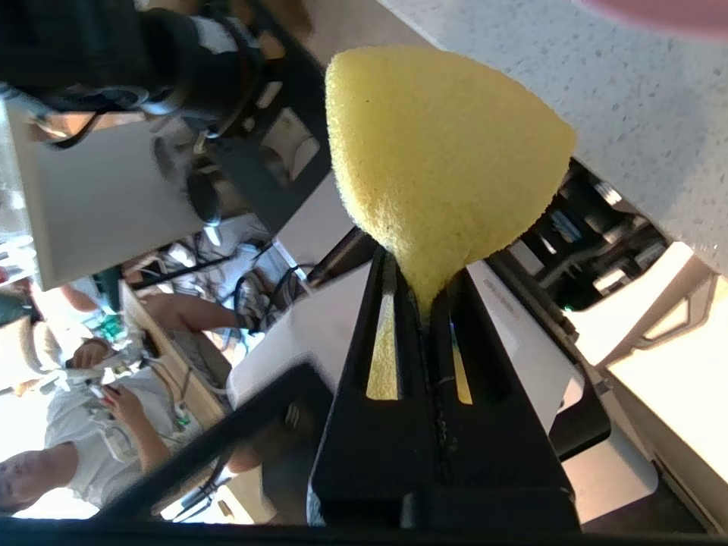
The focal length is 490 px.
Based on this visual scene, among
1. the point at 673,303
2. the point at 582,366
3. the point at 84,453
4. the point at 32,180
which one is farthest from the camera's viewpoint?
the point at 84,453

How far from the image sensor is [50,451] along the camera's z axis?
163.5cm

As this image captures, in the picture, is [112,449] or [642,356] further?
[112,449]

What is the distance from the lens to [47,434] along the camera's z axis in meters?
1.702

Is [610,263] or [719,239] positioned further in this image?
[610,263]

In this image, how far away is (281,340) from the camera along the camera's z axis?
21.2cm

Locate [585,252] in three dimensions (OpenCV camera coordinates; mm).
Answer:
(444, -42, 975)

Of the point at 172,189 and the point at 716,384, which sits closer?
the point at 716,384

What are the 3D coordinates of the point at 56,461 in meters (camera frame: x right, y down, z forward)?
(-1.014, 0.622, 1.620)

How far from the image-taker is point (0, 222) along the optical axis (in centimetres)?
132.1

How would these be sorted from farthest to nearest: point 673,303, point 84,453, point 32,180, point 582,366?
point 84,453, point 32,180, point 673,303, point 582,366

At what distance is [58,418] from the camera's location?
1732 mm

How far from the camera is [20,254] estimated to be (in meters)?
1.342

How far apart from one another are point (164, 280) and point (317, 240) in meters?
1.818

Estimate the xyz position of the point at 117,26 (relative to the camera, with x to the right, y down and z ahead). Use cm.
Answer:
(-17.0, -17.0, 33.9)

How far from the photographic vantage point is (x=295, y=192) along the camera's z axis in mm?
464

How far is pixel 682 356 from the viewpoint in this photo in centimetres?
114.4

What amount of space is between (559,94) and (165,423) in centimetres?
174.2

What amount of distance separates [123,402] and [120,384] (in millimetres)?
74

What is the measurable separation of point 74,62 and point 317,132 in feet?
0.626

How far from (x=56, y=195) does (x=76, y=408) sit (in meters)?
0.836

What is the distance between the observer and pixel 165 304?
1.844 meters

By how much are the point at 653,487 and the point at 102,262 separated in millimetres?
1559
